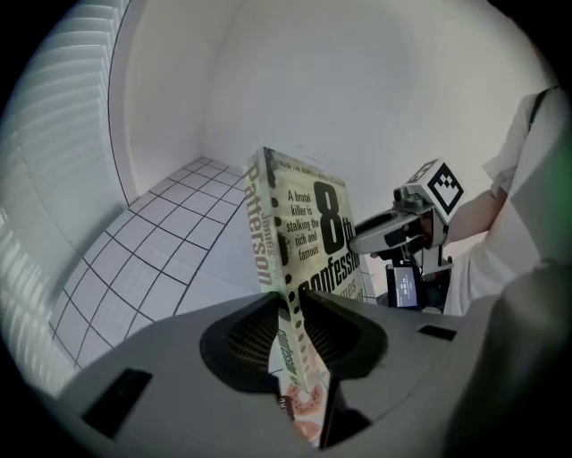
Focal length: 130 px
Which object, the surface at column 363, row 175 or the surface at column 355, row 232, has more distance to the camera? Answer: the surface at column 363, row 175
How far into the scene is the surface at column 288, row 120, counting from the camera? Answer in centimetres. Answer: 32.6 centimetres
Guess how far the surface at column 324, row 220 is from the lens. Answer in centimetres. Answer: 13.4 centimetres
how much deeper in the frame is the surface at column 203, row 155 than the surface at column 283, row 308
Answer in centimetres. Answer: 30.4 centimetres
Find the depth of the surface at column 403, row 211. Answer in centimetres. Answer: 15.7 centimetres
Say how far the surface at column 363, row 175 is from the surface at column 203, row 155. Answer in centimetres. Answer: 56.0 centimetres
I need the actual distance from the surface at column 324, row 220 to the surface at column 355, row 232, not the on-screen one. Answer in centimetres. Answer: 9.3 centimetres
